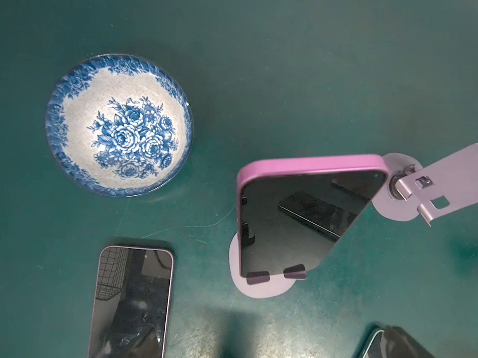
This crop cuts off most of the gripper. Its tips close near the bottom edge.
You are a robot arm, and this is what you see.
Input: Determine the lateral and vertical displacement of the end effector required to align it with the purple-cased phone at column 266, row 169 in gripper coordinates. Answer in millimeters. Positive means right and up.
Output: (-2, 56)
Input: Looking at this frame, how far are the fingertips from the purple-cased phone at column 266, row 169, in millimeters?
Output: 65
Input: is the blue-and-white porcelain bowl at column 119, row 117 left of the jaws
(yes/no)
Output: Yes.
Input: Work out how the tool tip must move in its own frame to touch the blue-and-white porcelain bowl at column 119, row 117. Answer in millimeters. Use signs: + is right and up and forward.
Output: (-156, 51, 199)
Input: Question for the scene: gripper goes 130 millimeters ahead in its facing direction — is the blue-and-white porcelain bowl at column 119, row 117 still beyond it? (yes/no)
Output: Yes.
